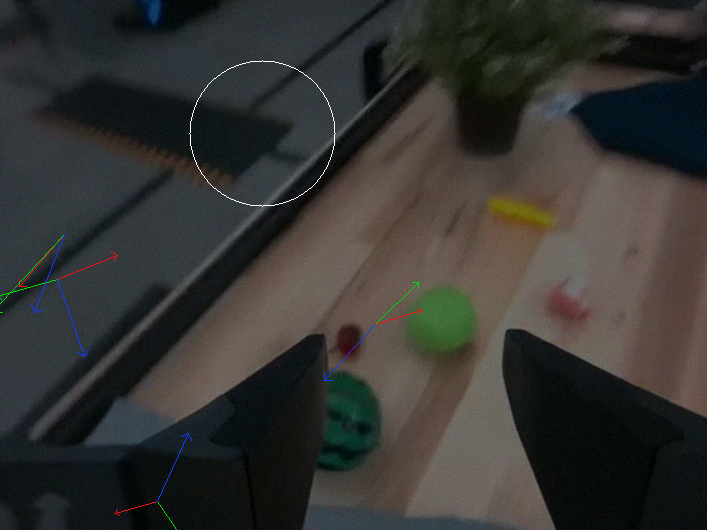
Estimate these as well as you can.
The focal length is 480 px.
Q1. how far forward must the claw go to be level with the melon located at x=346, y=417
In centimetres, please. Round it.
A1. About 14 cm

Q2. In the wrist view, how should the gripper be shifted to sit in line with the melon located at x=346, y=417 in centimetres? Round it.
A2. Left 2 cm, down 12 cm

